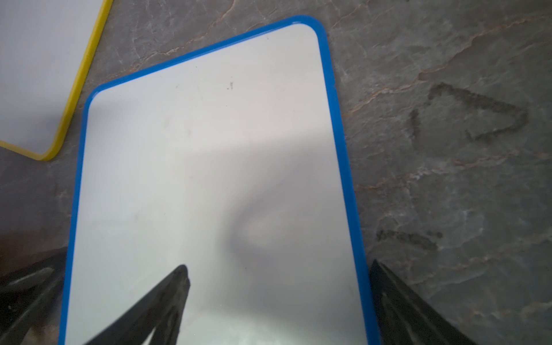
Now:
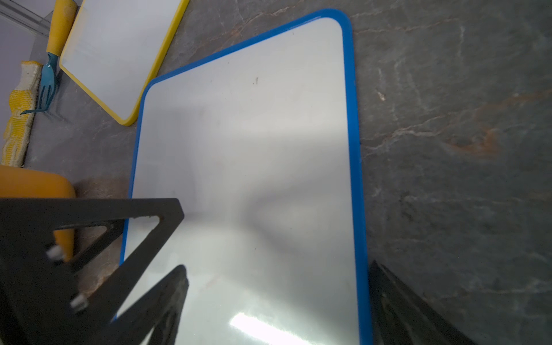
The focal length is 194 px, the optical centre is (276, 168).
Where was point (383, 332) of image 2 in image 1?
on the gripper
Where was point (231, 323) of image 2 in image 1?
out of view
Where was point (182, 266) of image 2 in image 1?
on the gripper
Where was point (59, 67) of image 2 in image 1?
out of view
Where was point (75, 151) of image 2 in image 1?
out of view
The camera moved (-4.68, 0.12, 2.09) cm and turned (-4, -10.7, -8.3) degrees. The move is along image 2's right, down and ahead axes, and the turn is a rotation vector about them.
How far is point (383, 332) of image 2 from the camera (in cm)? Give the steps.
Same point in image 1: it moves with the camera, so can't triangulate
Depth ≈ 8.8 cm
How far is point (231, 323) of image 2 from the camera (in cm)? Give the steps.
Same point in image 1: out of view, so can't triangulate
Depth ≈ 12.4 cm
